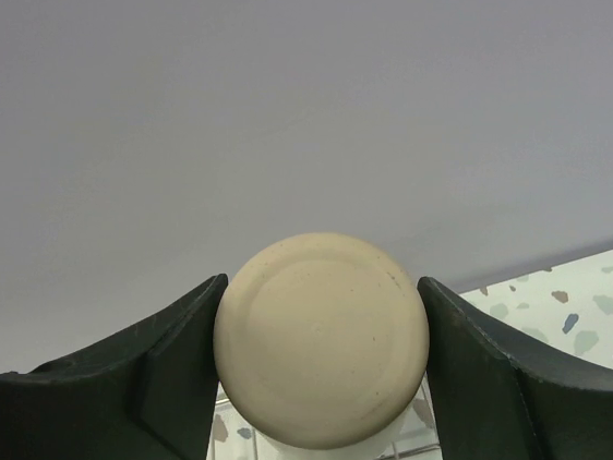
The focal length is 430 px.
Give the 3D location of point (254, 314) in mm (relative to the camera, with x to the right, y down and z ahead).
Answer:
(-14, 23, 119)

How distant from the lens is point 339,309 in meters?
0.118

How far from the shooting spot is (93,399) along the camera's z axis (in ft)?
0.215

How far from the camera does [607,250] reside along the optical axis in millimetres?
301

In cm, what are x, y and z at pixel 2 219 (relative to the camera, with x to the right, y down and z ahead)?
(-13.8, -0.5, 20.0)

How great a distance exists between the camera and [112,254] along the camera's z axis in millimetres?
232

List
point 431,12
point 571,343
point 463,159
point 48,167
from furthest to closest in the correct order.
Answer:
point 571,343
point 463,159
point 48,167
point 431,12

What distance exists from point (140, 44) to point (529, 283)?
0.946ft

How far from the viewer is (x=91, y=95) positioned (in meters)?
0.155

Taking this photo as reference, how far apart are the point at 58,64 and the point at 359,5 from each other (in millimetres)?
101

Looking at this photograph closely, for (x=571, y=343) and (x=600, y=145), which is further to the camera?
(x=571, y=343)

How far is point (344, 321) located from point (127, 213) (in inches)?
5.35

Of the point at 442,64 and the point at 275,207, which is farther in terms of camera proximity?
the point at 275,207

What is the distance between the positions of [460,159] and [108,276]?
20.2 centimetres

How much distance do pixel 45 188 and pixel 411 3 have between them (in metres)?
0.164

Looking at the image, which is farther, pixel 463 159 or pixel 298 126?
pixel 463 159

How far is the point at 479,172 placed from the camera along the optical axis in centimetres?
21.9

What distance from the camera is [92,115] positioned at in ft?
0.530

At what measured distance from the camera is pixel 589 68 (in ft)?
0.566

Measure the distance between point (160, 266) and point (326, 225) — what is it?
0.320ft

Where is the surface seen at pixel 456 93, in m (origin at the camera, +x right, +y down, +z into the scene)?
(0.062, -0.057, 0.175)

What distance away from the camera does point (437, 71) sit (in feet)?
0.542

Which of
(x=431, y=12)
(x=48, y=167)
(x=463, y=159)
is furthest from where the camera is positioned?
(x=463, y=159)
